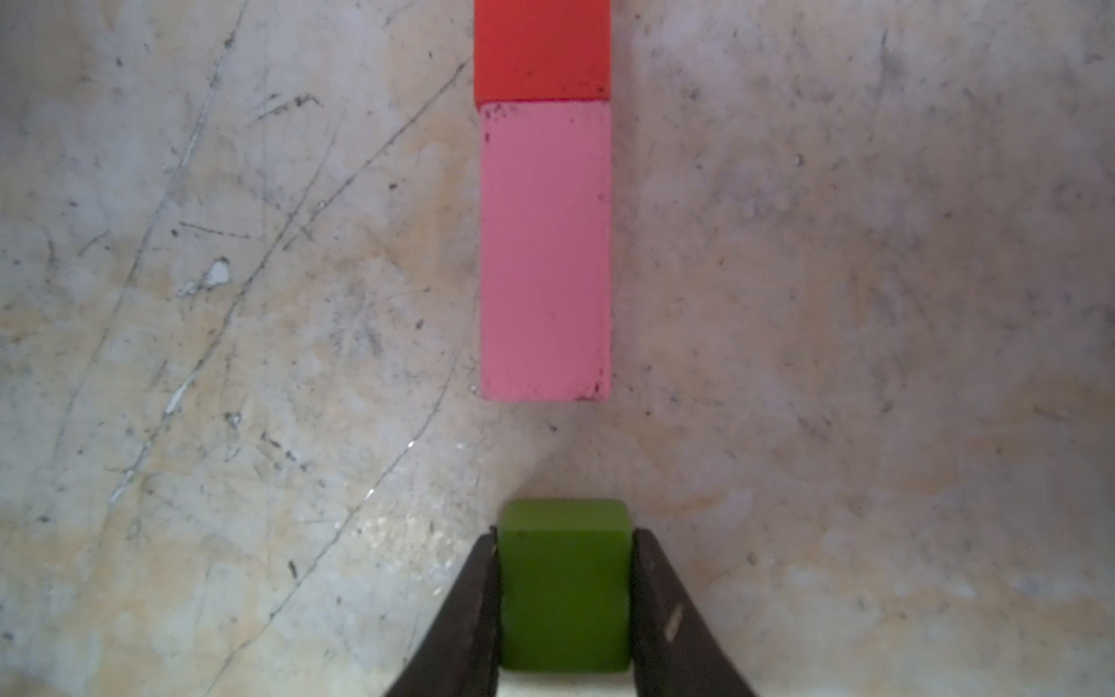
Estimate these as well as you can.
Prompt: How wide is the pink block at column 547, row 141 from the gripper's point of view, in cm? Answer in JSON.
Response: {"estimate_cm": 2.8}

Prompt: How long would a straight line from the red-orange block at column 543, row 42 to the green block at column 563, row 541 be, in cm? Answer in JSON.
Response: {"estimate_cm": 10.2}

Prompt: depth from camera for the green block at column 563, row 541
Measure in cm. Answer in JSON.
Response: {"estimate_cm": 8.7}

